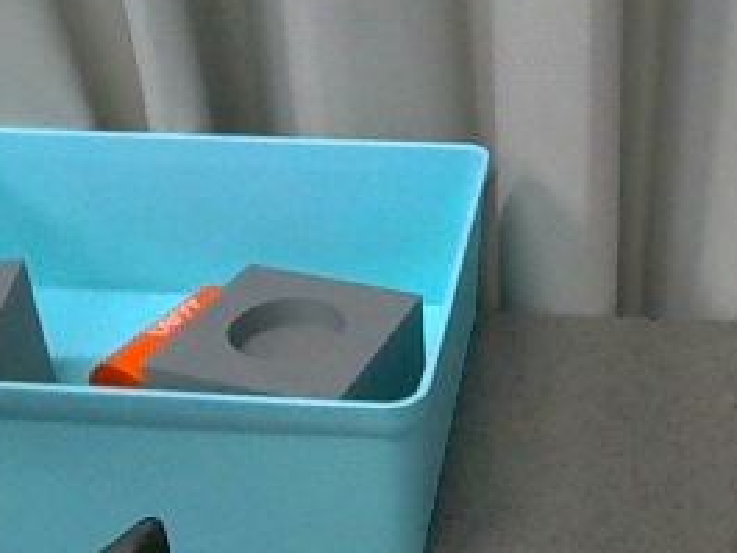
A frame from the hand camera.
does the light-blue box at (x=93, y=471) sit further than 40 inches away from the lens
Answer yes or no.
No
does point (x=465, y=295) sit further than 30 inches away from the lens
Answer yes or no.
No
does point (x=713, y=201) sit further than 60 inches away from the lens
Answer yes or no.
No
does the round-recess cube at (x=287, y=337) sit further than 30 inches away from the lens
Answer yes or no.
No
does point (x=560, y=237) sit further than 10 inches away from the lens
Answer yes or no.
Yes
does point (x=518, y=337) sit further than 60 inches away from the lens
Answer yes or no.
No
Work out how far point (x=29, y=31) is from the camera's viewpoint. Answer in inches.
24.6
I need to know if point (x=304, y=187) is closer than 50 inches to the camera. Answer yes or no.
Yes
